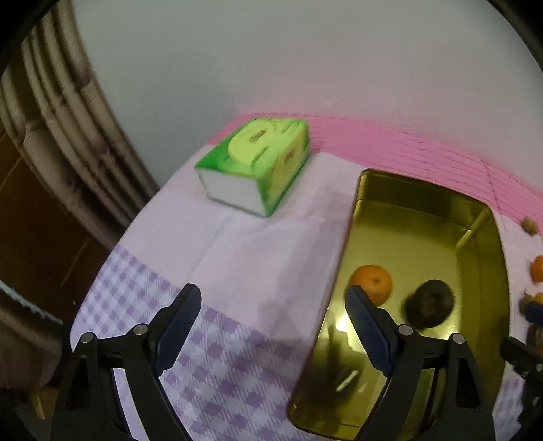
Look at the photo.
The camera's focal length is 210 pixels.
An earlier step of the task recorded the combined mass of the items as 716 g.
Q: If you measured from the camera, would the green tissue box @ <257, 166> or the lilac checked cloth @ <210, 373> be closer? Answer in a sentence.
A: For the green tissue box @ <257, 166> versus the lilac checked cloth @ <210, 373>, closer to the camera is the lilac checked cloth.
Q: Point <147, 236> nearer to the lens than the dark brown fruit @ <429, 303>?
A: no
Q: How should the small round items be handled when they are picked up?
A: Gently, with a light grip
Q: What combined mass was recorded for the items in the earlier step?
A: 716 g
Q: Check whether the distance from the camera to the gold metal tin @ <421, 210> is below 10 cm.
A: no
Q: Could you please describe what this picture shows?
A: Dark gripper fingers extend over a gold-toned rectangular container holding two small round items, with a green and white box nearby, more small round items at the right and a curtain at the left.
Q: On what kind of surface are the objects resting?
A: A patterned fabric covering
